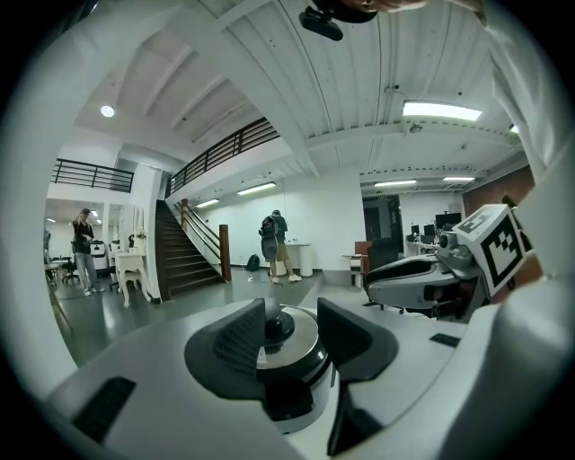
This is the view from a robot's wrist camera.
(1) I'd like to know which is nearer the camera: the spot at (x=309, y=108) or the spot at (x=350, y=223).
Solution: Going with the spot at (x=309, y=108).
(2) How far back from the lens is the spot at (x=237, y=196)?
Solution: Approximately 4.33m.
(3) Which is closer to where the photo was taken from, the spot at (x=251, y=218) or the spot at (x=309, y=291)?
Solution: Closer: the spot at (x=309, y=291)
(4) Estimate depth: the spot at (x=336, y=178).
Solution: Roughly 3.14m.
